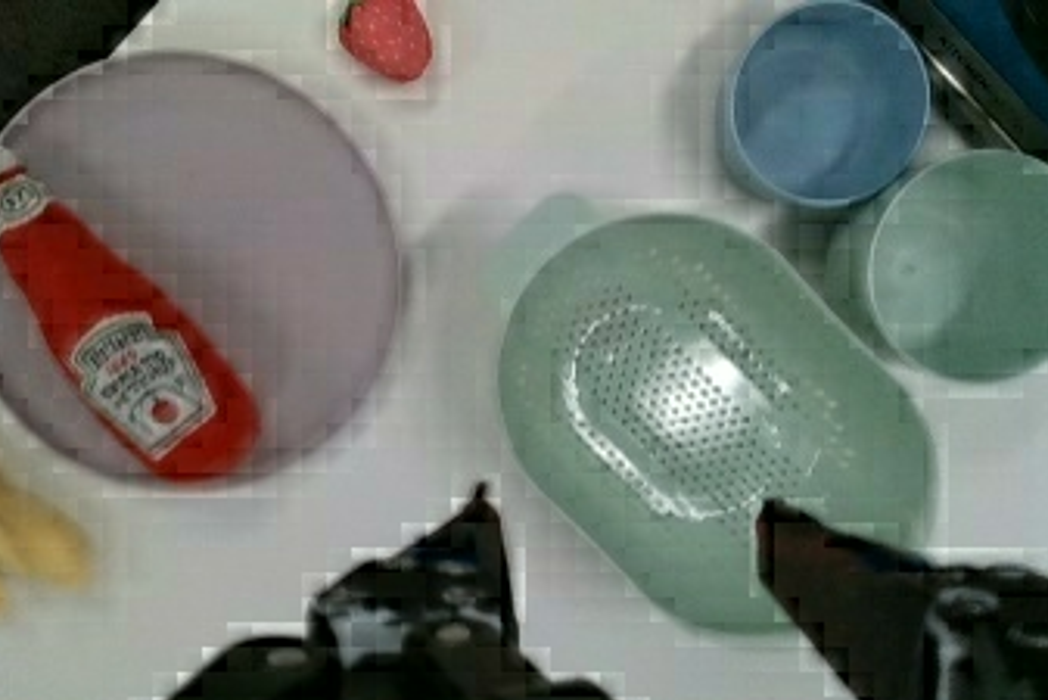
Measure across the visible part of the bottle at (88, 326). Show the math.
Physical size ~ 6.1 cm
Opposite edges: (56, 359), (139, 275)
Apparent size = sqrt((139 - 56)**2 + (359 - 275)**2) = 118 px
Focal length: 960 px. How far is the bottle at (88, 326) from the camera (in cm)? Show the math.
Distance = focal length * physical size / apparent size = 960 * 6.1 / 118 = 49.6 cm
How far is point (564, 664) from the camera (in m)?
0.569
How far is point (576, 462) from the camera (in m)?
0.538
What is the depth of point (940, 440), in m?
0.575
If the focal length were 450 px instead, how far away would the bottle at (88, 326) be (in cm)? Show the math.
Distance = focal length * physical size / apparent size = 450 * 6.1 / 118 = 23.3 cm
